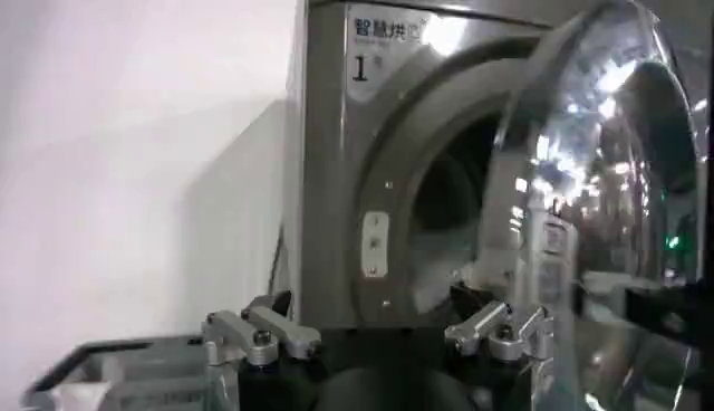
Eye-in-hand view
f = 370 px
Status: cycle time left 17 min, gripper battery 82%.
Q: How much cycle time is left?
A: 17 min
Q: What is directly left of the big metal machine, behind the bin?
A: a white wall
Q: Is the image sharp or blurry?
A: It is somewhat blurry, with bright glare on the shiny metal.
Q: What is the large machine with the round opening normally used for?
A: drying laundry
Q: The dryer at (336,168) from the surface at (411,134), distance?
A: ~11.2 cm
